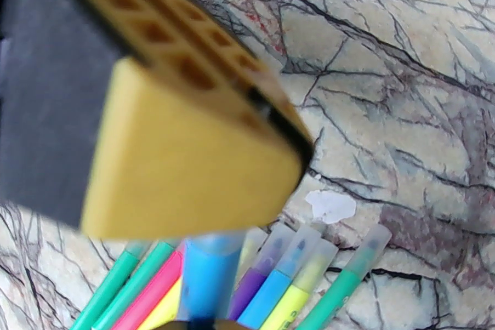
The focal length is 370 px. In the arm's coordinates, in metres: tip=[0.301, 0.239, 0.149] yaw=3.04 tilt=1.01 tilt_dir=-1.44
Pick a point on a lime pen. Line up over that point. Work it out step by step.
Lime pen: pixel (288, 308)
Going straight down, the gripper lands at: (211, 306)
Offset right in the image ≈ 0.000 m
Offset up in the image ≈ -0.004 m
Image right, in the arm's axes = (cos(yaw), sin(yaw)) = (cos(3.04), sin(3.04)) = (-0.995, 0.101)
Image up, in the arm's axes = (-sin(yaw), cos(yaw)) = (-0.101, -0.995)
Move = offset right × image right + offset up × image up = 0.000 × (-0.995, 0.101) + (-0.004) × (-0.101, -0.995) = (0.000, 0.004) m
Goal = tip + move = (0.301, 0.239) + (0.000, 0.004) = (0.301, 0.243) m
Distance to move = √(0.000² + 0.004²) = 0.004 m
Lined up already (within 0.02 m)? 0.004 < 0.02, so yes
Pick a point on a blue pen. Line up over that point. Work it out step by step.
Blue pen: pixel (271, 292)
Going straight down, the gripper lands at: (211, 306)
Offset right in the image ≈ -0.011 m, after correcting for the viewing angle (in raw pixels, the point is right of the landing spot)
Offset up in the image ≈ 0.007 m
Image right, in the arm's axes = (cos(yaw), sin(yaw)) = (cos(3.04), sin(3.04)) = (-0.995, 0.101)
Image up, in the arm's axes = (-sin(yaw), cos(yaw)) = (-0.101, -0.995)
Move = offset right × image right + offset up × image up = -0.011 × (-0.995, 0.101) + 0.007 × (-0.101, -0.995) = (0.010, -0.008) m
Goal = tip + move = (0.301, 0.239) + (0.010, -0.008) = (0.311, 0.231) m
Distance to move = √(0.010² + (-0.008)²) = 0.013 m
Lined up already (within 0.02 m)? 0.013 < 0.02, so yes
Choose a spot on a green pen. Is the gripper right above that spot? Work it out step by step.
Green pen: pixel (377, 238)
Going straight down, the gripper lands at: (211, 306)
Offset right in the image ≈ 0.061 m
Offset up in the image ≈ 0.033 m
Image right, in the arm's axes = (cos(yaw), sin(yaw)) = (cos(3.04), sin(3.04)) = (-0.995, 0.101)
Image up, in the arm's axes = (-sin(yaw), cos(yaw)) = (-0.101, -0.995)
Move = offset right × image right + offset up × image up = 0.061 × (-0.995, 0.101) + 0.033 × (-0.101, -0.995) = (-0.064, -0.027) m
Goal = tip + move = (0.301, 0.239) + (-0.064, -0.027) = (0.237, 0.212) m
Distance to move = √((-0.064)² + (-0.027)²) = 0.069 m
Lined up (within 0.02 m)? 0.069 ≥ 0.02, so no
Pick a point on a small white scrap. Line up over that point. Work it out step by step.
Small white scrap: pixel (331, 207)
Going straight down, the gripper lands at: (211, 306)
Offset right in the image ≈ 0.033 m
Offset up in the image ≈ 0.063 m
Image right, in the arm's axes = (cos(yaw), sin(yaw)) = (cos(3.04), sin(3.04)) = (-0.995, 0.101)
Image up, in the arm's axes = (-sin(yaw), cos(yaw)) = (-0.101, -0.995)
Move = offset right × image right + offset up × image up = 0.033 × (-0.995, 0.101) + 0.063 × (-0.101, -0.995) = (-0.039, -0.059) m
Goal = tip + move = (0.301, 0.239) + (-0.039, -0.059) = (0.262, 0.180) m
Distance to move = √((-0.039)² + (-0.059)²) = 0.071 m
Lined up already (within 0.02 m)? 0.071 ≥ 0.02, so no
